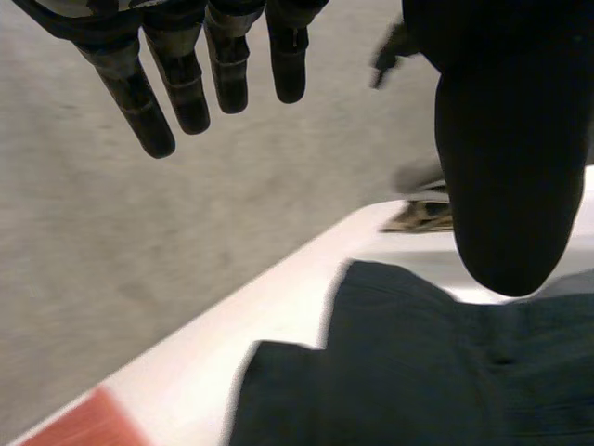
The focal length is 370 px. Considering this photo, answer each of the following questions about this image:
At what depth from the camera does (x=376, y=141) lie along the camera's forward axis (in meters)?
1.083

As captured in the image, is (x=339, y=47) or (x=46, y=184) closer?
(x=46, y=184)

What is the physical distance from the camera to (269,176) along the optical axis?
83.6 cm

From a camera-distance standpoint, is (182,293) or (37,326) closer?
(37,326)

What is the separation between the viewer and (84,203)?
60.0cm

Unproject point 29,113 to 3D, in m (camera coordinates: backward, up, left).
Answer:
(-0.563, 0.175, 0.419)

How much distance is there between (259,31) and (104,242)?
58.9cm

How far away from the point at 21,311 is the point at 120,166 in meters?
0.272

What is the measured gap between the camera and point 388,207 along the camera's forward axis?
0.892 meters

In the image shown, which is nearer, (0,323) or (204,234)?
(0,323)

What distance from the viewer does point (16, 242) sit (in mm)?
540

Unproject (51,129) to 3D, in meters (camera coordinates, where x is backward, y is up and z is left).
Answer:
(-0.580, 0.155, 0.396)

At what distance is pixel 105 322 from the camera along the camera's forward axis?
1.989ft

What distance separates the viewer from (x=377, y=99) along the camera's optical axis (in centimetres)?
110.1

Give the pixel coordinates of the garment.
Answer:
(418, 371)

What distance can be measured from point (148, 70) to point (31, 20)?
0.181m

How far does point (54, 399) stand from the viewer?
0.554 metres

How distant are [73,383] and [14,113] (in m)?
0.428
